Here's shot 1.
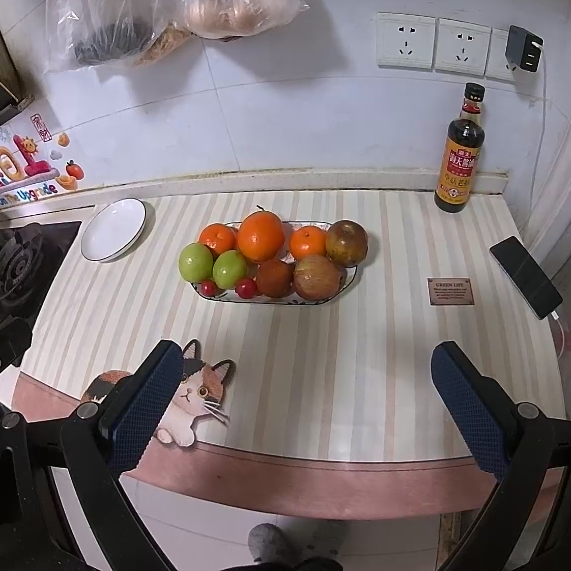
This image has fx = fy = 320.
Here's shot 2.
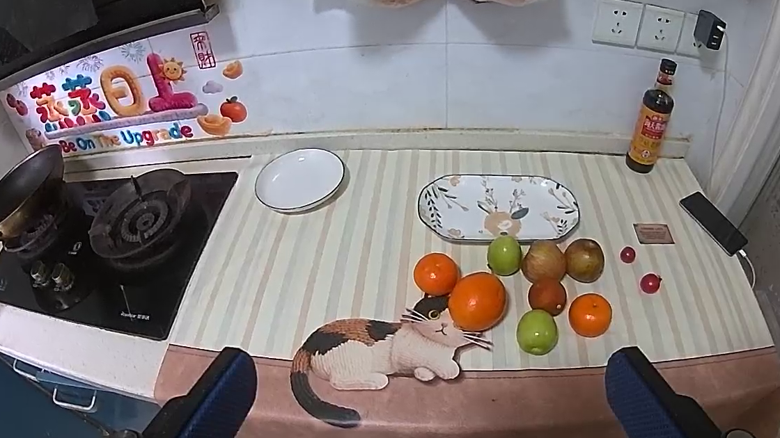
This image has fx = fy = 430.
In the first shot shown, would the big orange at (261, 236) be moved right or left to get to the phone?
Right.
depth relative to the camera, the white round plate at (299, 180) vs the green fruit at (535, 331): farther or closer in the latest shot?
Farther.
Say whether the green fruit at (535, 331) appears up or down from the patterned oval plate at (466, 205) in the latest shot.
Down.
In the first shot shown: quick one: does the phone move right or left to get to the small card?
Left.
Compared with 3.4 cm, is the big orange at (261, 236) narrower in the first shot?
No.
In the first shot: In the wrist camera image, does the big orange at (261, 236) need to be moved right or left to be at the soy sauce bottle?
Right.
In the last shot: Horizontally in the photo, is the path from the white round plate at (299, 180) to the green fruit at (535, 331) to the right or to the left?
Right.
